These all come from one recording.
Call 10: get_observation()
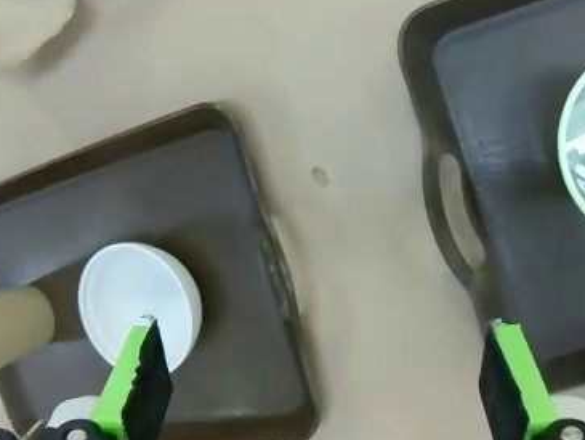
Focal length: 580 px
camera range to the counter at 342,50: 0.425 m
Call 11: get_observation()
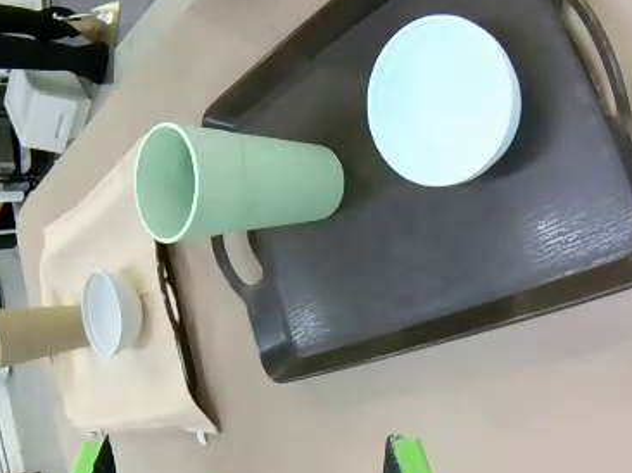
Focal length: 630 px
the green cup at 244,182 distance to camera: 0.446 m
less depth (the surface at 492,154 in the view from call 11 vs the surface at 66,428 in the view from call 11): the surface at 492,154 in the view from call 11
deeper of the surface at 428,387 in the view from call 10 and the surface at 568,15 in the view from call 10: the surface at 428,387 in the view from call 10
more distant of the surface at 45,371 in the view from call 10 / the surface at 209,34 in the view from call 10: the surface at 45,371 in the view from call 10
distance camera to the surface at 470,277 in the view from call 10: 0.390 m
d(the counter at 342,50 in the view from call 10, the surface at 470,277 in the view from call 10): 0.191 m
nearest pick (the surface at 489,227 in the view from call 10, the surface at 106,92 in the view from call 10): the surface at 489,227 in the view from call 10
